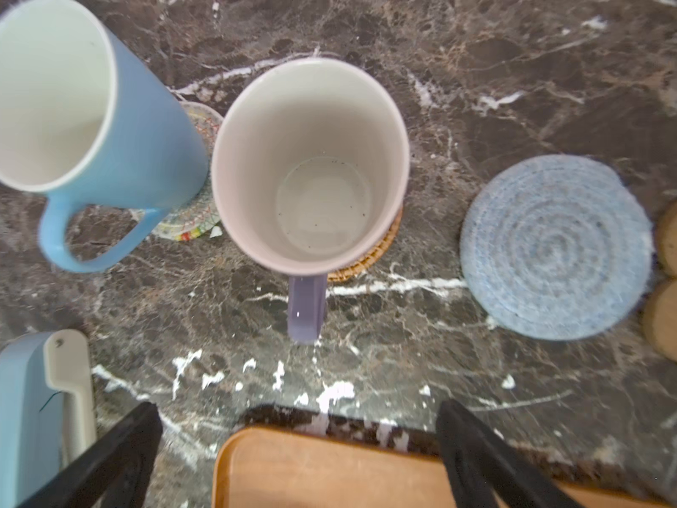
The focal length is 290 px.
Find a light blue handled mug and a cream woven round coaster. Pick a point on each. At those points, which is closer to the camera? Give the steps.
Light blue handled mug: pixel (69, 110), depth ~ 17.1 cm
Cream woven round coaster: pixel (196, 220), depth ~ 22.7 cm
Comparison: 17.1 < 22.7
Closer to the camera: light blue handled mug
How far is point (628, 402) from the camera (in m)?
0.175
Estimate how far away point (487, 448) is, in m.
0.068
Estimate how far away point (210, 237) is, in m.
0.231
